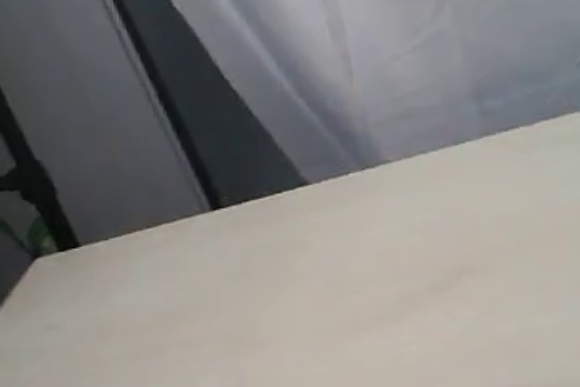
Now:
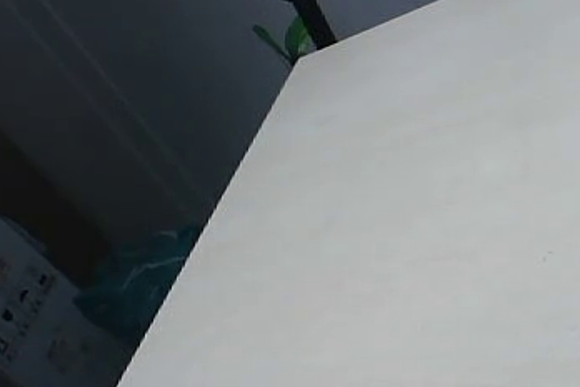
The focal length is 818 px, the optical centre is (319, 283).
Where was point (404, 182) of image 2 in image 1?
out of view
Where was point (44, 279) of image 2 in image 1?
out of view
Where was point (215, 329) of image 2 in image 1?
out of view
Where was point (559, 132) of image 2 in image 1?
[274, 355]
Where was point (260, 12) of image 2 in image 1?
[9, 203]
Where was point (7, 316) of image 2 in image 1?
out of view
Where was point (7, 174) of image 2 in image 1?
out of view
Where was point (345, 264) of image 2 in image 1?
out of view
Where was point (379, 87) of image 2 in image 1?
[115, 296]
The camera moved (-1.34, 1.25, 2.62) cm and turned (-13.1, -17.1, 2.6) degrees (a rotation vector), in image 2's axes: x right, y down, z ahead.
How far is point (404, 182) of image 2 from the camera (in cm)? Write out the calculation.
Same point in image 1: out of view, so can't triangulate
Estimated depth ≈ 53.3 cm
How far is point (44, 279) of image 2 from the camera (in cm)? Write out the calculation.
Same point in image 1: out of view, so can't triangulate
Estimated depth ≈ 157.8 cm
